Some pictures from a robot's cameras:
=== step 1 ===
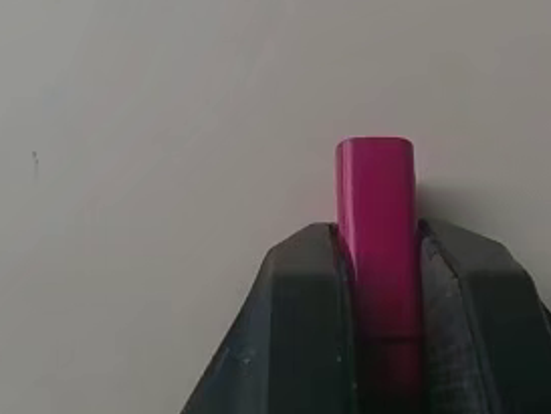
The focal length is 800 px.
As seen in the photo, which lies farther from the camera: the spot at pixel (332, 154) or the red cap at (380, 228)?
The spot at pixel (332, 154)
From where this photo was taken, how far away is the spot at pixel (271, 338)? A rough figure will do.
Around 70 mm
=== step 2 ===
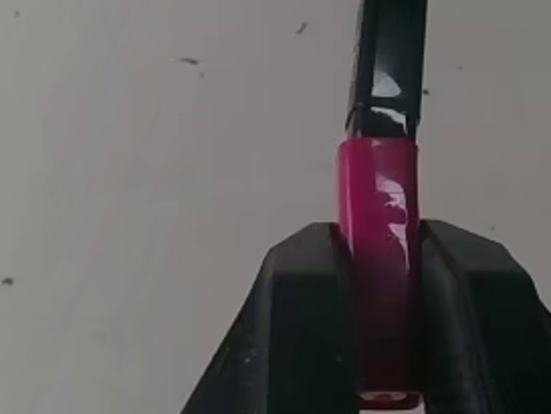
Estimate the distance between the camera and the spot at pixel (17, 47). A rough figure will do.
Around 254 mm
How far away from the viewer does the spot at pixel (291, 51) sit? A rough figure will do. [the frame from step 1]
Around 120 mm
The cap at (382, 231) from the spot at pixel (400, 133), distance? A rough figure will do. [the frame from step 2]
Around 13 mm
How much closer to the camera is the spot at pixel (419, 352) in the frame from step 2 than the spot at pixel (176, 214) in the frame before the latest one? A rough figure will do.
21 mm
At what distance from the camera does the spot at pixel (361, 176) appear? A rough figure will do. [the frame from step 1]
Around 95 mm
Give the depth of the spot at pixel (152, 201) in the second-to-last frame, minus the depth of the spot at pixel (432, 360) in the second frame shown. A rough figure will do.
27 mm
